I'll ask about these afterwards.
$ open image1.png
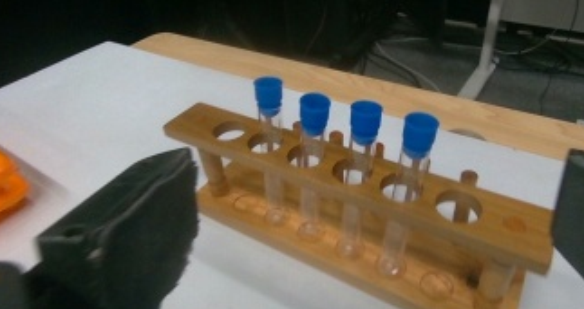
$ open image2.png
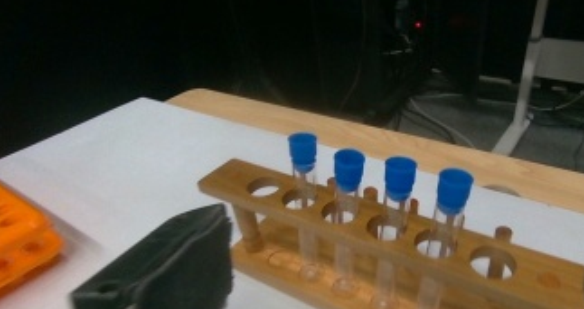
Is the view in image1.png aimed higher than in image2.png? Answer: no
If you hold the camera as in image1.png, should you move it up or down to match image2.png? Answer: up
